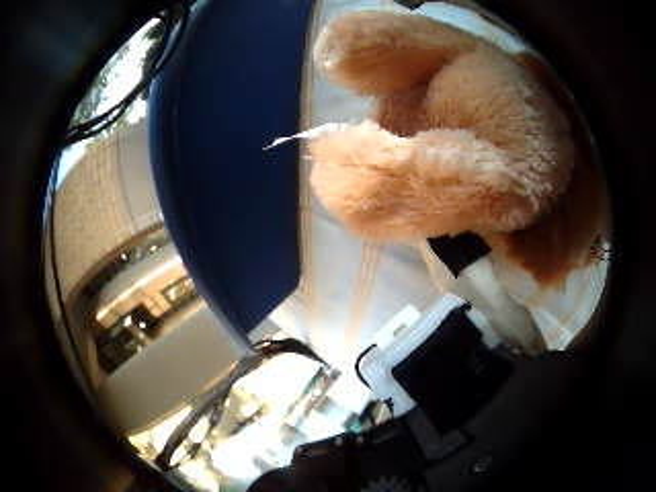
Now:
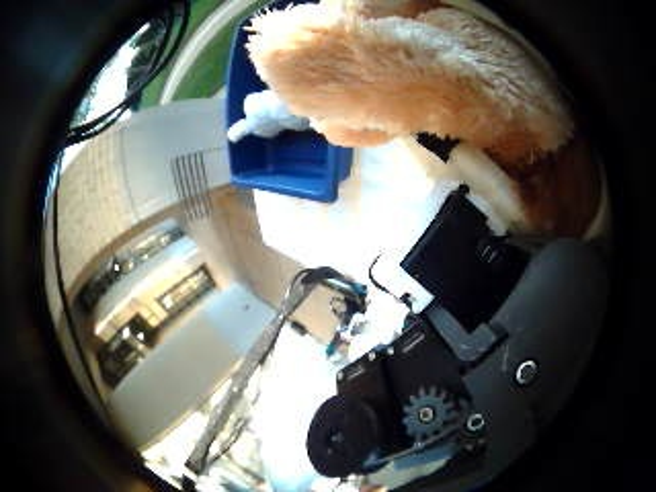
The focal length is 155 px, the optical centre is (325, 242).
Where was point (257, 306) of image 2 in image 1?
hidden
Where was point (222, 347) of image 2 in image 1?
[220, 346]
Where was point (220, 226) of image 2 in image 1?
hidden
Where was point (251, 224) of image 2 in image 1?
hidden
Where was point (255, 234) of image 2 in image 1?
hidden
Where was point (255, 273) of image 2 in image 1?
hidden
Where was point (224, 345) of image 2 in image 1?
[222, 344]
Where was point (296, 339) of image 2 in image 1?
hidden
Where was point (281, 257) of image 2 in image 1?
hidden
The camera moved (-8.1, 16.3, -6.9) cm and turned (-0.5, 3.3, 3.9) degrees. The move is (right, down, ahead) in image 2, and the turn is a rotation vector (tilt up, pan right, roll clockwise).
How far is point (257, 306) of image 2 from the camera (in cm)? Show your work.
In image 1: hidden, so can't triangulate
Estimated depth ≈ 338.1 cm
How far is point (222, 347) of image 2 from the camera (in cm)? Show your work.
In image 1: (220, 346)
Lens distortion: too large to triangulate
Estimated depth ≈ 246.5 cm
